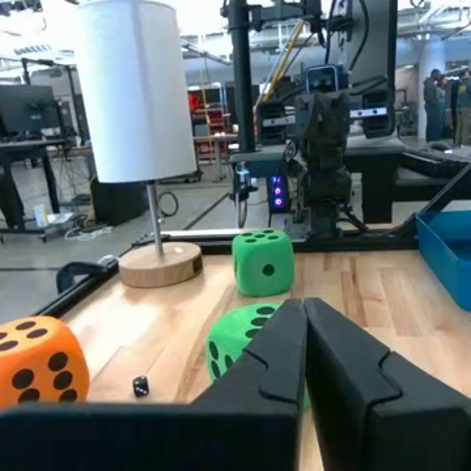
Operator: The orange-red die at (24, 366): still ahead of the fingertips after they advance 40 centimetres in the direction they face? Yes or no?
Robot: No
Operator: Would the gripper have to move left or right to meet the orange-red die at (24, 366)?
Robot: My answer: left.
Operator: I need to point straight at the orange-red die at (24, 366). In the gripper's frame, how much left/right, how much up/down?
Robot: It's 20.8 centimetres to the left and 16.0 centimetres down.
